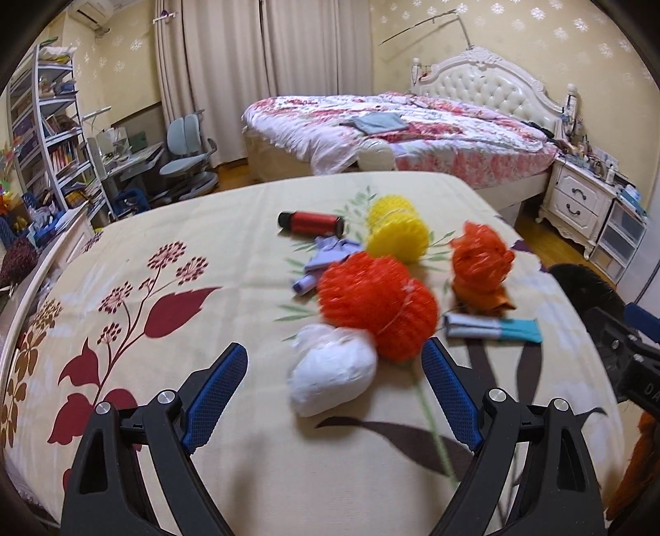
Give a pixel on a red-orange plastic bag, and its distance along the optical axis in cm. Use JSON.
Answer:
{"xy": [480, 257], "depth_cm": 15.5}

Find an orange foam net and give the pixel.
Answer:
(378, 305)

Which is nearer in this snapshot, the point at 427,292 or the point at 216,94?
the point at 427,292

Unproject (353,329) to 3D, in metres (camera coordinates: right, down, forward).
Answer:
(0.013, 0.029, 0.140)

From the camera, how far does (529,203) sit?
1483mm

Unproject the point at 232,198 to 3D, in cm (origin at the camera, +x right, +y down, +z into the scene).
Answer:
(-15.3, -12.2, 36.0)

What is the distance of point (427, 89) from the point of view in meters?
2.086

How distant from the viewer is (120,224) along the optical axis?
0.369 m

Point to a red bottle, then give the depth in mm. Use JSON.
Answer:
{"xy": [312, 222], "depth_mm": 250}

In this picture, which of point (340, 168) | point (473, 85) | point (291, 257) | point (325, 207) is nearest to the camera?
point (291, 257)

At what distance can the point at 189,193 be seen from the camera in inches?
75.69

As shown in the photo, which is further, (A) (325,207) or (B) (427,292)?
(A) (325,207)

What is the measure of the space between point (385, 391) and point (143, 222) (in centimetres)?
45.7

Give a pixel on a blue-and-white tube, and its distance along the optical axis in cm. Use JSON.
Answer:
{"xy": [493, 330], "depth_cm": 15.3}

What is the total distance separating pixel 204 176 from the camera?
6.893 ft

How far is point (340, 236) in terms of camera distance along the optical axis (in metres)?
0.256

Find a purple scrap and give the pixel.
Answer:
(325,257)

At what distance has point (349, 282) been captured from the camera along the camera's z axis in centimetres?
14.7

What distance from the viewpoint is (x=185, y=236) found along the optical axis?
0.293m

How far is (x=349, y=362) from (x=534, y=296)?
0.655ft

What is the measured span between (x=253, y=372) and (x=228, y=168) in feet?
9.358

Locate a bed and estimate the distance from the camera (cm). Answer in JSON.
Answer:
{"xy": [412, 128], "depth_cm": 68.5}

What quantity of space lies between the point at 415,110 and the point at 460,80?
137.1cm
